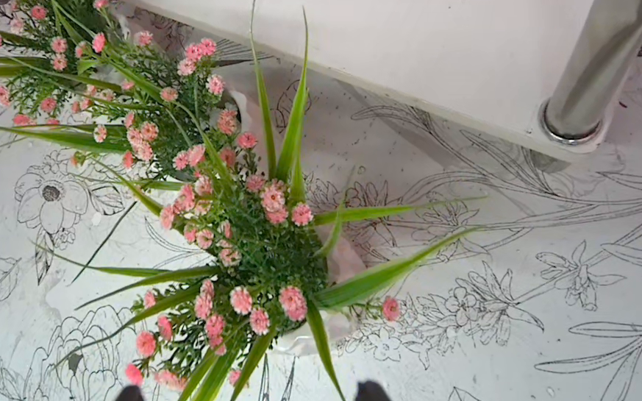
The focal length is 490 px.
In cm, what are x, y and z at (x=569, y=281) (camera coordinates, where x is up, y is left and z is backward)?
(-4.4, -15.2, -34.8)

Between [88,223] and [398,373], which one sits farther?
[88,223]

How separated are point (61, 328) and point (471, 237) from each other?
0.349 metres

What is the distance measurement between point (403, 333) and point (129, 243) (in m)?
0.239

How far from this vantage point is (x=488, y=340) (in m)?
0.351

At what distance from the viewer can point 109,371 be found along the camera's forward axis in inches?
16.07

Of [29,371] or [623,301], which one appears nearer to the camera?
[623,301]

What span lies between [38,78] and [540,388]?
1.257ft

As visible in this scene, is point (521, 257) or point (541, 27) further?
point (521, 257)

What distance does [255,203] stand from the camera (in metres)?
0.233

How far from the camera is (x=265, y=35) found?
0.369m

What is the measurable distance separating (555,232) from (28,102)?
373 millimetres

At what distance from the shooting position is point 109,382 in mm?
406

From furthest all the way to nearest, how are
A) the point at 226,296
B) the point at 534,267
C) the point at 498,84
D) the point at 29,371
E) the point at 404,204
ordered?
the point at 29,371
the point at 404,204
the point at 534,267
the point at 498,84
the point at 226,296

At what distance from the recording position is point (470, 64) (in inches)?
12.84

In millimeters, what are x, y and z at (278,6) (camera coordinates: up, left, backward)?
(142, 34, -373)

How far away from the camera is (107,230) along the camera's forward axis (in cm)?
44.0

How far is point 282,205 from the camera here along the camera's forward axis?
0.227 meters

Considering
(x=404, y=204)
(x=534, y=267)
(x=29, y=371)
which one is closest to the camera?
(x=534, y=267)

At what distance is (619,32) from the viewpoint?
21.0 centimetres

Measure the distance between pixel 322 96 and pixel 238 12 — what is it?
9.6cm

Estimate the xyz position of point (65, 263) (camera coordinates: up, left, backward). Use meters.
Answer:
(-0.054, 0.240, -0.444)

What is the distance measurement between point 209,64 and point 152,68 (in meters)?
0.037
